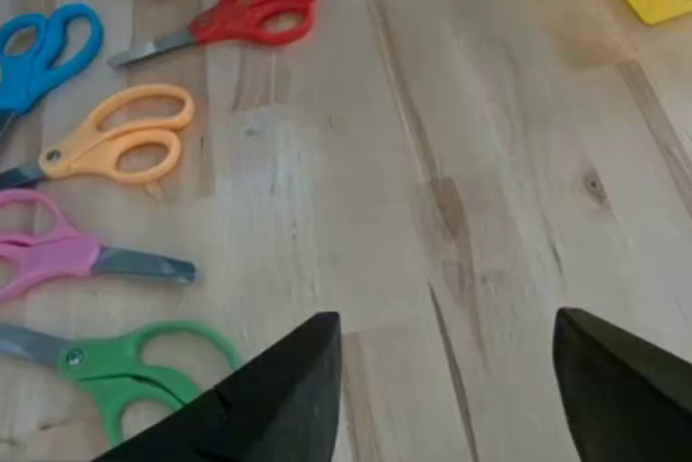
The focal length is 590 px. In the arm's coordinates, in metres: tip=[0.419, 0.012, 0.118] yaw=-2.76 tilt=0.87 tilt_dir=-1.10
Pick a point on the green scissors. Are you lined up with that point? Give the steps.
Green scissors: at (100, 363)
Spot straight below the gripper: (470, 456)
Offset right in the image ≈ -0.147 m
Offset up in the image ≈ 0.035 m
Image right, in the arm's axes = (cos(yaw), sin(yaw)) = (cos(-2.76), sin(-2.76)) = (-0.928, -0.372)
Image up, in the arm's axes = (-sin(yaw), cos(yaw)) = (0.372, -0.928)
Move = offset right × image right + offset up × image up = -0.147 × (-0.928, -0.372) + 0.035 × (0.372, -0.928) = (0.149, 0.022) m
Goal = tip + move = (0.419, 0.012) + (0.149, 0.022) = (0.568, 0.034) m
Distance to move = √(0.149² + 0.022²) = 0.151 m
Lined up (within 0.02 m)? 0.151 ≥ 0.02, so no
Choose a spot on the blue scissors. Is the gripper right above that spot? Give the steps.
Blue scissors: at (31, 77)
Spot straight below the gripper: (470, 456)
Offset right in the image ≈ -0.222 m
Offset up in the image ≈ 0.189 m
Image right, in the arm's axes = (cos(yaw), sin(yaw)) = (cos(-2.76), sin(-2.76)) = (-0.928, -0.372)
Image up, in the arm's axes = (-sin(yaw), cos(yaw)) = (0.372, -0.928)
Move = offset right × image right + offset up × image up = -0.222 × (-0.928, -0.372) + 0.189 × (0.372, -0.928) = (0.276, -0.093) m
Goal = tip + move = (0.419, 0.012) + (0.276, -0.093) = (0.695, -0.081) m
Distance to move = √(0.276² + (-0.093)²) = 0.291 m
Lined up (within 0.02 m)? 0.291 ≥ 0.02, so no
